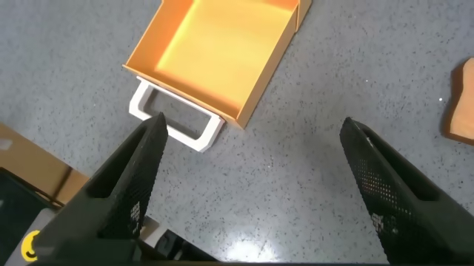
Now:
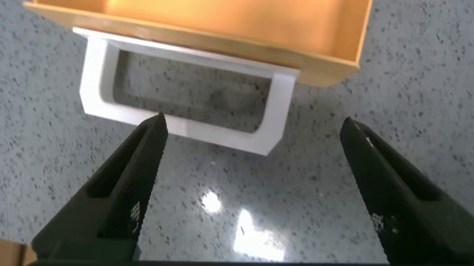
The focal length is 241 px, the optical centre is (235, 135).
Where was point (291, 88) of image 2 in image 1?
[218, 122]
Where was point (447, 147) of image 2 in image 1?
[296, 175]
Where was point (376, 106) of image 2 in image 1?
[266, 144]
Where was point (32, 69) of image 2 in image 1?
[113, 87]
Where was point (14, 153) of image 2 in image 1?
[90, 124]
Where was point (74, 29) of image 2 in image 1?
[137, 76]
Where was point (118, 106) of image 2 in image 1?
[145, 114]
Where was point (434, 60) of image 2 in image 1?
[300, 129]
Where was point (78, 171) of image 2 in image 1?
[116, 140]
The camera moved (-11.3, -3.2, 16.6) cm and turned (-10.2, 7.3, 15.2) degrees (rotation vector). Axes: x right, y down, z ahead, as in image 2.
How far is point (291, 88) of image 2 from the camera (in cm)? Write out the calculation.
Match in image 1: (218, 122)
Lens distortion: small
With the camera's turn undone = (218, 122) rotated by (10.2, -7.3, -15.2) degrees = (177, 87)
Shift in x = 177 − 291 = -114 px
Pixels from centre = 177 − 235 = -58 px
Depth = (focal length × move right − pixels from centre × move ahead) ÷ shift = (241 × (-11.3) − (-58) × 16.6) ÷ (-114) = (-2723.3 − (-962.8)) ÷ (-114) = -1760.5 ÷ (-114) = 15.4 cm
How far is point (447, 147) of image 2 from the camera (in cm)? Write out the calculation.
Match in image 1: (296, 175)
Lens distortion: small
With the camera's turn undone = (296, 175) rotated by (10.2, -7.3, -15.2) degrees = (267, 119)
Shift in x = 267 − 447 = -180 px
Pixels from centre = 267 − 235 = 32 px
Depth = (focal length × move right − pixels from centre × move ahead) ÷ shift = (241 × (-11.3) − 32 × 16.6) ÷ (-180) = (-2723.3 − 531.2) ÷ (-180) = -3254.5 ÷ (-180) = 18.1 cm
